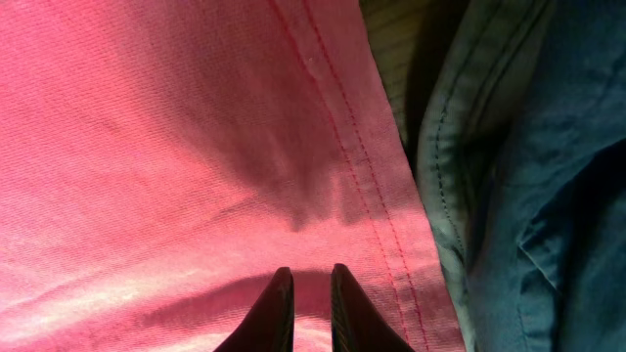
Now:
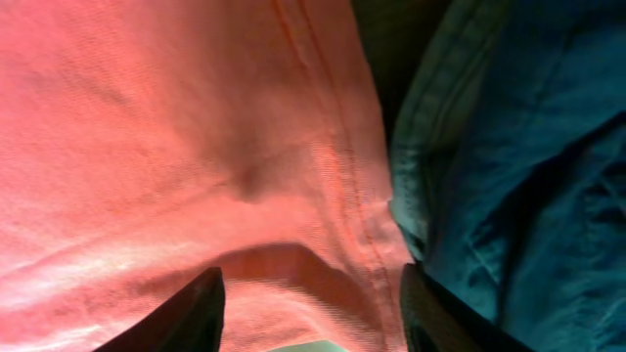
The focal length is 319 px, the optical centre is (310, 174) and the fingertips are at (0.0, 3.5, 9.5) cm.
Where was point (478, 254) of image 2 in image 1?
[531, 256]
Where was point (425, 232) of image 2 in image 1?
[464, 234]
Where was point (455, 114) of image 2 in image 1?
[499, 97]
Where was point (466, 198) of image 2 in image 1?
[518, 193]
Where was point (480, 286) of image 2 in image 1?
[535, 293]
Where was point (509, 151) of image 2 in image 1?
[573, 135]
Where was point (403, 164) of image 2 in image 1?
[435, 159]
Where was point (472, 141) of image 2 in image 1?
[530, 124]
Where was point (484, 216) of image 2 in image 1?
[536, 213]
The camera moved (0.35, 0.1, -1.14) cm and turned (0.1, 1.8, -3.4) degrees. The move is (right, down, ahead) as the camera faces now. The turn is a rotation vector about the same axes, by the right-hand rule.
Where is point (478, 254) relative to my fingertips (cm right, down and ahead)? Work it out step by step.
In image 1: (531, 256)
Lens distortion: small
With the camera's turn undone = (531, 256) rotated by (-0.1, -1.8, 3.4) degrees = (511, 267)
Parallax in x = 511 - 478 = 33 px
Pixels from centre = 511 - 310 = 201 px
Depth = (focal length * move right - pixels from centre * move ahead) / parallax = (319 * 0.35 - 201 * (-1.14)) / 33 = (111.65 - (-229.14)) / 33 = 340.79 / 33 = 10.3 cm
Right of the camera = (x - centre x) * depth / focal length = (478 - 310) * 10.3 / 319 = 5.4 cm
Down from the camera = (y - centre y) * depth / focal length = (254 - 174) * 10.3 / 319 = 2.6 cm
From the fingertips = (right, down, depth) - fingertips = (5.4, 2.6, 10.3) - (0.0, 3.5, 9.5) = (5.4, -0.9, 0.8) cm
Between the fingers? no
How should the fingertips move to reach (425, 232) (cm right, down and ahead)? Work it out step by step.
In image 1: (464, 234)
Lens distortion: small
With the camera's turn undone = (464, 234) rotated by (-0.1, -1.8, 3.4) degrees = (448, 242)
Parallax in x = 448 - 425 = 23 px
Pixels from centre = 448 - 310 = 138 px
Depth = (focal length * move right - pixels from centre * move ahead) / parallax = (319 * 0.35 - 138 * (-1.14)) / 23 = (111.65 - (-157.32)) / 23 = 268.97 / 23 = 11.7 cm
Right of the camera = (x - centre x) * depth / focal length = (425 - 310) * 11.7 / 319 = 4.2 cm
Down from the camera = (y - centre y) * depth / focal length = (232 - 174) * 11.7 / 319 = 2.1 cm
From the fingertips = (right, down, depth) - fingertips = (4.2, 2.1, 11.7) - (0.0, 3.5, 9.5) = (4.2, -1.4, 2.2) cm
Between the fingers? no
